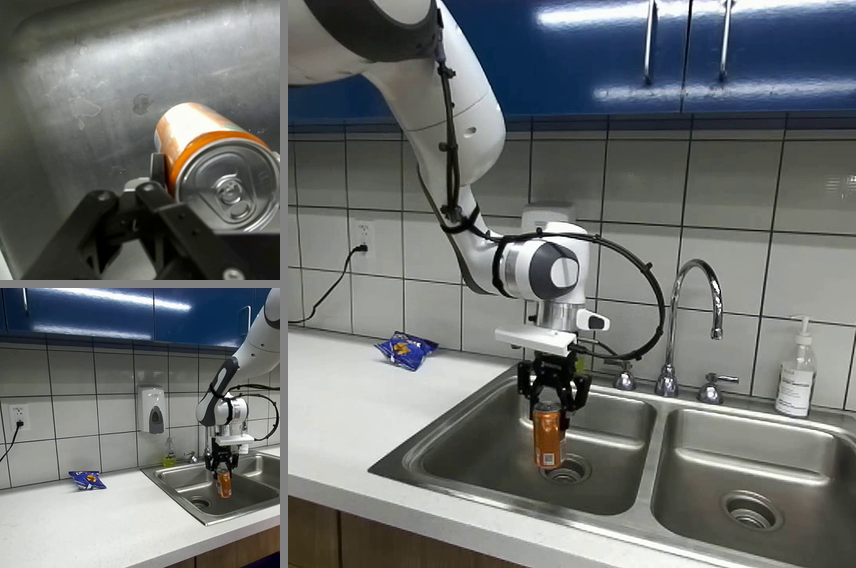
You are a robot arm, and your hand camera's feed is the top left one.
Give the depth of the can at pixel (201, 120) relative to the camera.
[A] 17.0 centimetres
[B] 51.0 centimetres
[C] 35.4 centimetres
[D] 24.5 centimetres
[A] 17.0 centimetres
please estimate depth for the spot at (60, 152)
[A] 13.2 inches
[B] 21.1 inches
[A] 13.2 inches
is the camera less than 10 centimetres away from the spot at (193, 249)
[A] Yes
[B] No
[A] Yes
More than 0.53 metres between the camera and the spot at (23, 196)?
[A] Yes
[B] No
[B] No
